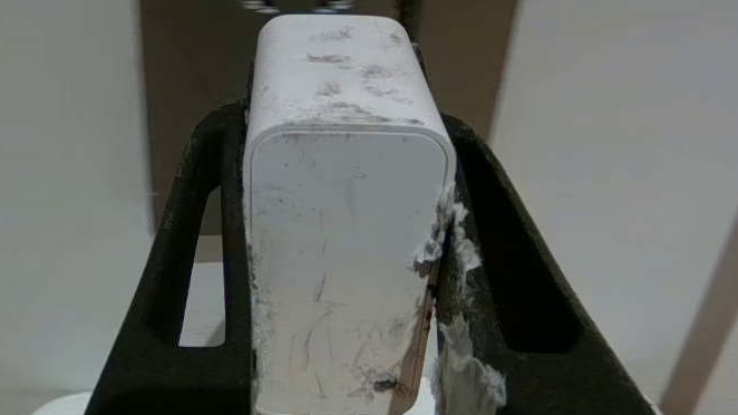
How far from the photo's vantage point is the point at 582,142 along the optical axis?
7.64 inches

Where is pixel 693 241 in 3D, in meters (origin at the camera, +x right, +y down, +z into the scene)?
(0.092, 0.009, 0.222)

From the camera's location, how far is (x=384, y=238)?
0.092m

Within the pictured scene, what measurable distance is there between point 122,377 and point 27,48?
0.114 m

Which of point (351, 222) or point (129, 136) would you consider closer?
point (351, 222)

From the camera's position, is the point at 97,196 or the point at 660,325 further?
the point at 660,325

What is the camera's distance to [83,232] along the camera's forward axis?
0.613 ft

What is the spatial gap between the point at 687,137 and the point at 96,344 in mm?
176

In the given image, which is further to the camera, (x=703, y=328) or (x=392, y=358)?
(x=703, y=328)

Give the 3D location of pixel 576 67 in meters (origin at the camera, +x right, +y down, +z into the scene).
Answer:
(0.049, -0.034, 0.180)

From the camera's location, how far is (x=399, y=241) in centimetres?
9.3

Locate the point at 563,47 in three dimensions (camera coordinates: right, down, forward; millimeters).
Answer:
(45, -38, 176)

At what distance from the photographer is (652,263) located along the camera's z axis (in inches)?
8.85

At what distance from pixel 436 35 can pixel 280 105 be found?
0.078m

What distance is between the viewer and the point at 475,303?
87 millimetres

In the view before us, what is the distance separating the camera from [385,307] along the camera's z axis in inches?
3.91

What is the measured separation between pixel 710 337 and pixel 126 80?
19.9 centimetres

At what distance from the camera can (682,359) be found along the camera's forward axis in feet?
0.835

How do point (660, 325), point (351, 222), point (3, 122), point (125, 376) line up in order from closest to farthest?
point (125, 376)
point (351, 222)
point (3, 122)
point (660, 325)

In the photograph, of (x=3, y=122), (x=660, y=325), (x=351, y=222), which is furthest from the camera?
(x=660, y=325)

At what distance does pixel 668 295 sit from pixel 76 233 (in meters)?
0.175

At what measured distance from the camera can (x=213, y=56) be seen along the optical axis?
0.498 ft

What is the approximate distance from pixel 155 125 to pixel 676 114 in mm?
130
